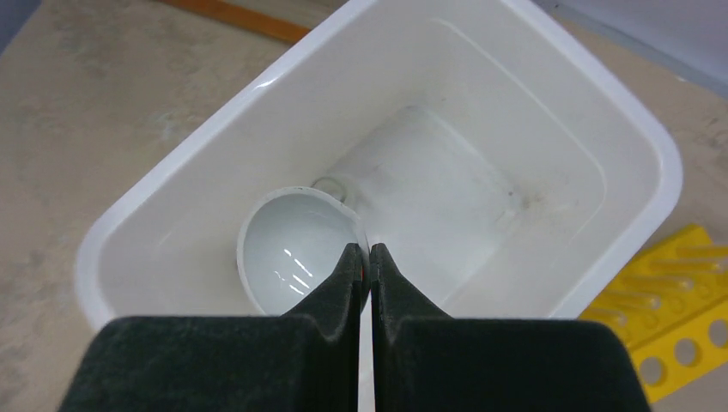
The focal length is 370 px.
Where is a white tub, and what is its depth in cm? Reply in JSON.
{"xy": [549, 103], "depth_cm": 26.6}
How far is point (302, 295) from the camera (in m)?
0.169
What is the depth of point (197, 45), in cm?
42.6
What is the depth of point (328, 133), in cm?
33.2
